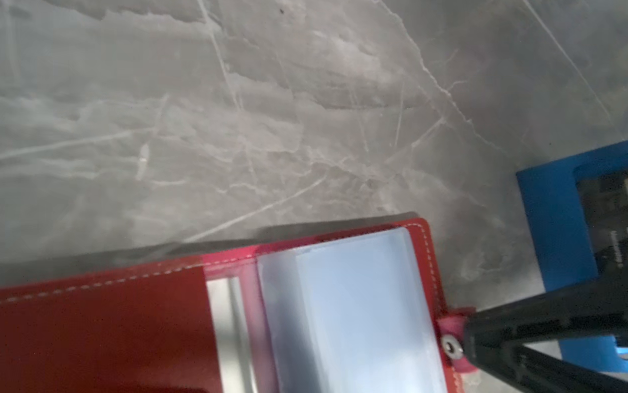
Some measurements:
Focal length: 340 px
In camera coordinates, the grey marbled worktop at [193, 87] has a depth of 0.116 m.
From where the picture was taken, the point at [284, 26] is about 0.142 m away.
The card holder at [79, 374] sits 0.075 m from the camera.
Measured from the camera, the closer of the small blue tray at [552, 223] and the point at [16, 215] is the point at [16, 215].
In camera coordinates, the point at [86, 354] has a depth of 0.077 m.
